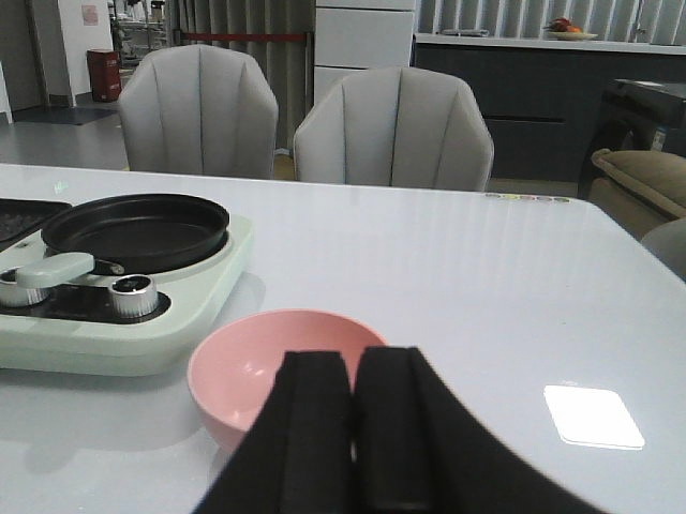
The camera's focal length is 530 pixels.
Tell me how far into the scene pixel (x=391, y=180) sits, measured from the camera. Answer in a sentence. That's 136.4 centimeters.
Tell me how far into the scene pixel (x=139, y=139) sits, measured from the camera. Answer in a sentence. That's 165.8 centimeters.
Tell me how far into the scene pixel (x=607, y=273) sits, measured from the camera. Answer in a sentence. That's 62.6 centimeters.
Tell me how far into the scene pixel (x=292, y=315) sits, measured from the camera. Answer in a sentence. That's 39.6 centimeters.
